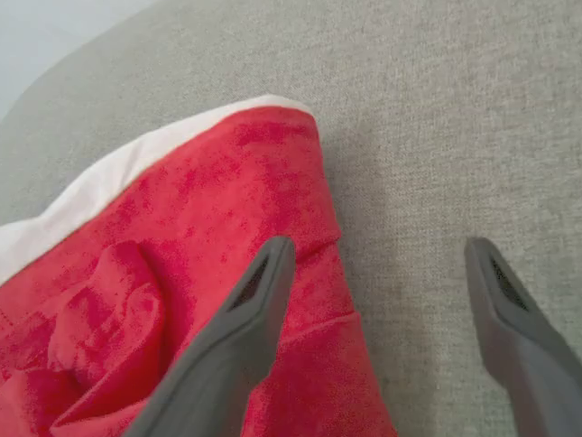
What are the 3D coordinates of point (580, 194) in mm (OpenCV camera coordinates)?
(80, -7, 110)

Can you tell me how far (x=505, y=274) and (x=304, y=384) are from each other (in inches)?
2.31

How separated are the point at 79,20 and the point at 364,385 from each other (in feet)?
2.575

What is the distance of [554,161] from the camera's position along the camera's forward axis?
11.8cm

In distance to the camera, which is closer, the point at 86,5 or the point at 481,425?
the point at 481,425

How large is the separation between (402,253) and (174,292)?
76 mm

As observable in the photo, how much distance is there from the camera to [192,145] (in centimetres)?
15.5

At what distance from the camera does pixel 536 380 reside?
0.215 feet

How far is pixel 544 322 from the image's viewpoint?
76 mm

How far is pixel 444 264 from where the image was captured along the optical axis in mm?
128

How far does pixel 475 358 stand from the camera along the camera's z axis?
4.48 inches

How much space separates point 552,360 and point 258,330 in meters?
0.053

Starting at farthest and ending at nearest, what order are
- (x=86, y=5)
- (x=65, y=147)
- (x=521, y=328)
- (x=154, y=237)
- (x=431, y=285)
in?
(x=86, y=5), (x=65, y=147), (x=154, y=237), (x=431, y=285), (x=521, y=328)

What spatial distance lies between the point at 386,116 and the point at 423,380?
0.318 feet

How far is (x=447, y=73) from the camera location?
15.7 cm

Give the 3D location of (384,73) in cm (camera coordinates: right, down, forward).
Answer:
(3.8, -5.9, 17.8)

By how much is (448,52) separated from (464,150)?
46 mm

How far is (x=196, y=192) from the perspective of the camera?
0.506 feet

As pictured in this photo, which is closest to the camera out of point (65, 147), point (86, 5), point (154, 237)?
point (154, 237)

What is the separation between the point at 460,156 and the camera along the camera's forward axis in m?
0.139

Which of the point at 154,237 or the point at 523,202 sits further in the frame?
the point at 154,237

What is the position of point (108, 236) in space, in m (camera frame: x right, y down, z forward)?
(-0.062, 0.006, 0.171)

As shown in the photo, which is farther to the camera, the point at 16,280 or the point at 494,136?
the point at 16,280
